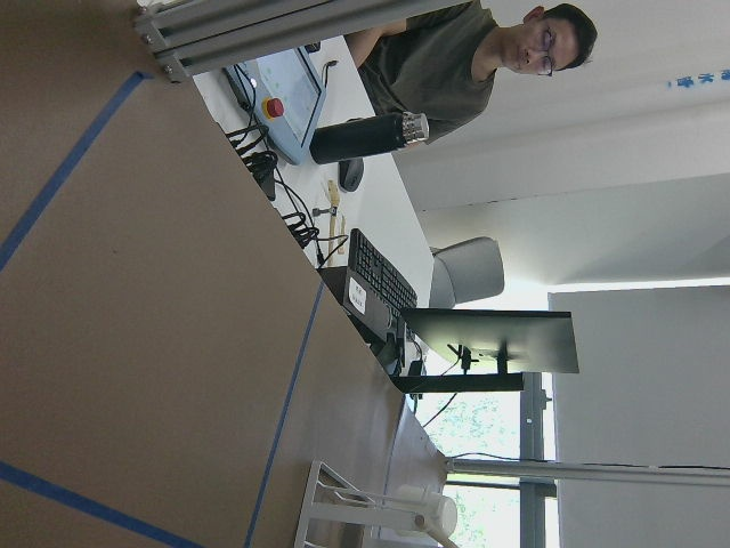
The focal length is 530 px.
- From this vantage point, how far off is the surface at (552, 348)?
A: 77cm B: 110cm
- B
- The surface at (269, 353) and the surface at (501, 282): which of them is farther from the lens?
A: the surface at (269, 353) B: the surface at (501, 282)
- B
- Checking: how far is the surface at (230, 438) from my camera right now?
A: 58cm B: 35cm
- A
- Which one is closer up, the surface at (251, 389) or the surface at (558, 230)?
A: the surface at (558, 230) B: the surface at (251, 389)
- B
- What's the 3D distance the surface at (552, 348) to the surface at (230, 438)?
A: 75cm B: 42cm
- A
